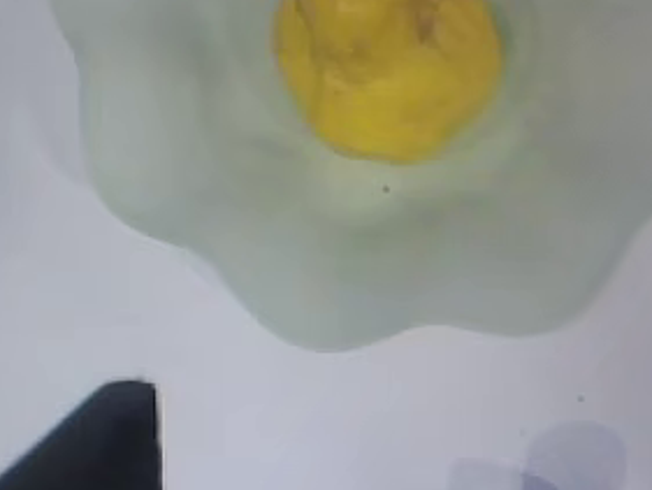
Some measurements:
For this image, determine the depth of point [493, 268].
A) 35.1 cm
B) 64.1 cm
A
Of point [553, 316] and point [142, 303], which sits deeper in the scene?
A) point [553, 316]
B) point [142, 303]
B
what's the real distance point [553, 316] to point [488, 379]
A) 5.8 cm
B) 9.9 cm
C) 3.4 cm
A
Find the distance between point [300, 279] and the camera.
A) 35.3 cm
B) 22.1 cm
A
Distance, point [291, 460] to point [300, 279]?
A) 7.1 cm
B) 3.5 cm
A
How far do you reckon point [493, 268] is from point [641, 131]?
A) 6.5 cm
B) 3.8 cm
A
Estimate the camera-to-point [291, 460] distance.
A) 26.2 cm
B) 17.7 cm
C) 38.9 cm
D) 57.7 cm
C
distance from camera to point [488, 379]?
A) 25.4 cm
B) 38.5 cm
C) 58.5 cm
B
